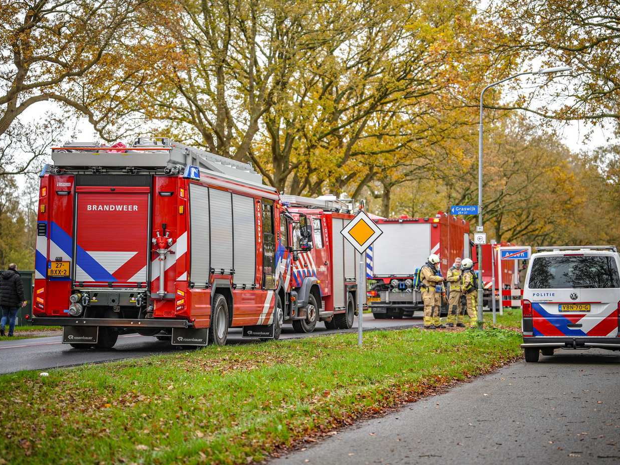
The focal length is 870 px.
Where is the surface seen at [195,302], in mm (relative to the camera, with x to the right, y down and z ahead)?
(-1929, 1179, 14734)

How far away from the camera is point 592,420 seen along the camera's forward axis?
8.78 m

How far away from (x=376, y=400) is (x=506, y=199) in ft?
163

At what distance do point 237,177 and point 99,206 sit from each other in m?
3.07

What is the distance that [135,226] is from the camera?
581 inches

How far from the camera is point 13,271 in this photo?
70.2ft

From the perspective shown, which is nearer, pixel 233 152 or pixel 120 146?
pixel 120 146

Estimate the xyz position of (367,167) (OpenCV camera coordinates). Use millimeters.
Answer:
(2442, -2773, 36974)

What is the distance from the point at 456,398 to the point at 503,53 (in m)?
13.1

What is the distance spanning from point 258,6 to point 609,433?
2102cm

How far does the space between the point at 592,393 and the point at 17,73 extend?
15.7 m

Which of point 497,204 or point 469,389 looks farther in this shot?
point 497,204

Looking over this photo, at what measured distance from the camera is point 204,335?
15.3 meters

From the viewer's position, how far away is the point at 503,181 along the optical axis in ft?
170

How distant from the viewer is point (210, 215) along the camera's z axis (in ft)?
51.0

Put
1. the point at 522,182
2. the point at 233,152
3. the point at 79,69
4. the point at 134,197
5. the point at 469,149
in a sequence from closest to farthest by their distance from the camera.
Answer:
the point at 134,197, the point at 79,69, the point at 233,152, the point at 469,149, the point at 522,182

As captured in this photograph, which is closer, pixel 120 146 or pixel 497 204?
pixel 120 146

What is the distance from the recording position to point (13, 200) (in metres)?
59.1

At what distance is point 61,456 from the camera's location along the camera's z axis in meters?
6.40

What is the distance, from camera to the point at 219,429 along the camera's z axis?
25.0 feet

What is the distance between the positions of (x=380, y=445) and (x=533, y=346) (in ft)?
26.8

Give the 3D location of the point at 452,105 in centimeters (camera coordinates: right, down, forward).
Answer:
(436, -389, 2651)

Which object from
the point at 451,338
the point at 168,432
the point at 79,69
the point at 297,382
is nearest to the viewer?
the point at 168,432
